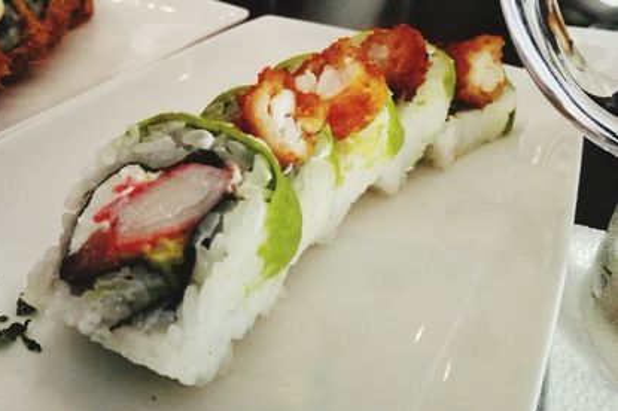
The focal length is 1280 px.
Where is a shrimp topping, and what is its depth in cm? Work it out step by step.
Location: (313, 102)
Endpoints: (244, 130), (380, 73)
Size in pixels = sqrt((380 - 244)**2 + (130 - 73)**2) = 147 px
Real size ~ 3.3 cm
Distance from the camera = focal length * real size / size in pixels = 1280 * 3.3 / 147 = 28.7 cm
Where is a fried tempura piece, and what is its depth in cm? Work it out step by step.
Location: (344, 87)
Endpoints: (322, 52), (367, 124)
Size in pixels = sqrt((367 - 322)**2 + (124 - 52)**2) = 85 px
Real size ~ 1.9 cm
Distance from the camera = focal length * real size / size in pixels = 1280 * 1.9 / 85 = 28.6 cm
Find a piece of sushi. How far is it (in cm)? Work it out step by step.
Location: (171, 244)
Endpoints: (94, 340), (258, 140)
Size in pixels = sqrt((258 - 94)**2 + (340 - 140)**2) = 259 px
Real size ~ 5.1 cm
Distance from the camera = focal length * real size / size in pixels = 1280 * 5.1 / 259 = 25.2 cm
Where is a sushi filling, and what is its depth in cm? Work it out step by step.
Location: (146, 234)
Endpoints: (84, 297), (219, 158)
Size in pixels = sqrt((219 - 84)**2 + (297 - 158)**2) = 194 px
Real size ~ 3.8 cm
Distance from the camera = focal length * real size / size in pixels = 1280 * 3.8 / 194 = 25.1 cm
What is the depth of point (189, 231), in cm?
25.0
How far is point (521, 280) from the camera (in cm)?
28.2
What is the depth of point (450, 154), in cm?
32.5
